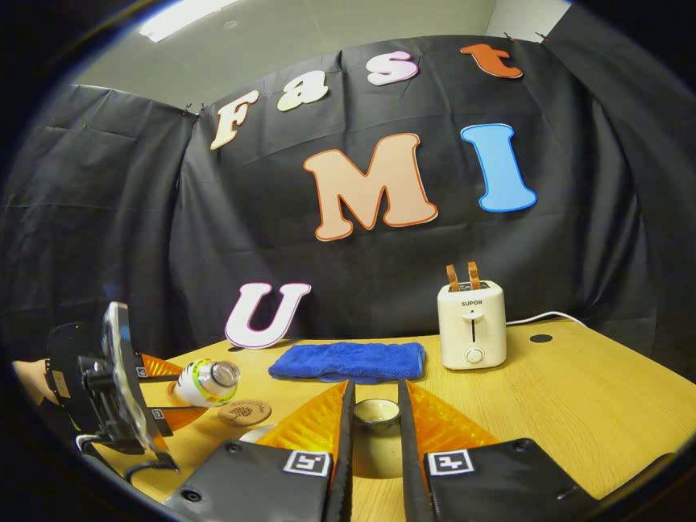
From where the picture was taken, the surface at column 412, row 237 is about seventy-two centimetres away.
In this image, the depth of the folded blue towel at pixel column 346, row 360 is roughly fifty centimetres.
Of the cream teacup lid at pixel column 376, row 415 and the round brown coaster at pixel column 244, row 411, the shallower in depth is the cream teacup lid.
Of the surface at column 449, row 440 and the surface at column 527, row 173, the one in front from the camera's view is the surface at column 449, row 440.
The distance of the cream teacup lid at pixel column 376, row 415 from the surface at column 412, row 237 is about sixty-five centimetres.
The picture puts the white toaster at pixel column 473, row 325 at a depth of forty-one centimetres.
Weighing the surface at column 303, row 100 against the surface at column 175, row 155 for camera distance, the nearer is the surface at column 303, row 100.
